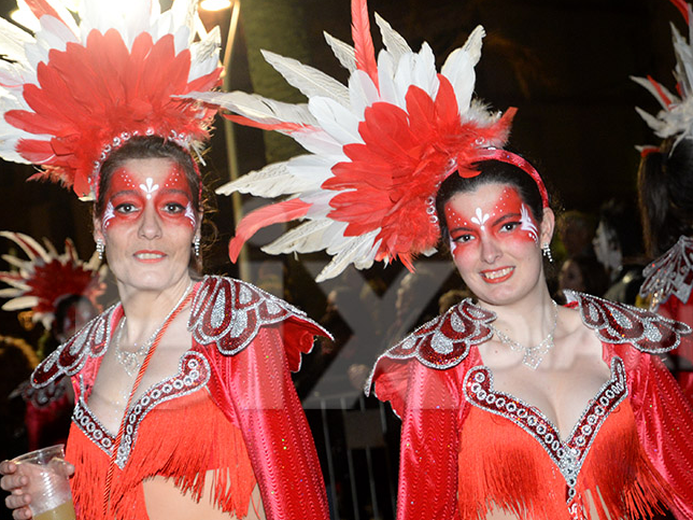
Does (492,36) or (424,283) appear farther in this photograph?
(492,36)

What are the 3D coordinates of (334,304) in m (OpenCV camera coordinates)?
(-0.07, 0.27, 5.62)

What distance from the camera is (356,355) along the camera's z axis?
224 inches

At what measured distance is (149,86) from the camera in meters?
2.61

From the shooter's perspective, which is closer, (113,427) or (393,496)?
(113,427)

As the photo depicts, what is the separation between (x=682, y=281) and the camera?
348 cm

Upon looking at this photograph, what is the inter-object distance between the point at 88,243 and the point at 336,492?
2451 mm

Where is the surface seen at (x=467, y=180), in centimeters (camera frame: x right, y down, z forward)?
(34, -22, 256)

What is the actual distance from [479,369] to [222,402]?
0.69 metres

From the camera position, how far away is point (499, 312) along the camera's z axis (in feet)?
8.54

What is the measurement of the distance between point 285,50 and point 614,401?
157 inches

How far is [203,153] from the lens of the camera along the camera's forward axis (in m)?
2.82

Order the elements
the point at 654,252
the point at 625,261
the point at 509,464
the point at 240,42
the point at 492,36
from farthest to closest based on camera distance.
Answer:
the point at 492,36 → the point at 240,42 → the point at 625,261 → the point at 654,252 → the point at 509,464

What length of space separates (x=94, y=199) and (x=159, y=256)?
1.14ft

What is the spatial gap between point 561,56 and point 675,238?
1083 cm

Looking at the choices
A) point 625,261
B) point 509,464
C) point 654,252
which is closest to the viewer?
point 509,464

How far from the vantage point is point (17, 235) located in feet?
18.0

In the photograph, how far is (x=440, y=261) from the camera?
538 cm

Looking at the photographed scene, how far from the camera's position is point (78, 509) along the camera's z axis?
2.55m

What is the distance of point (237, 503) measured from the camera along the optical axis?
2.38 metres

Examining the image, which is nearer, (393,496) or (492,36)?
(393,496)

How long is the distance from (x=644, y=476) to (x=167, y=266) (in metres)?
1.40

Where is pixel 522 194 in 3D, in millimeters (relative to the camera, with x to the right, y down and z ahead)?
(486, -181, 2548)
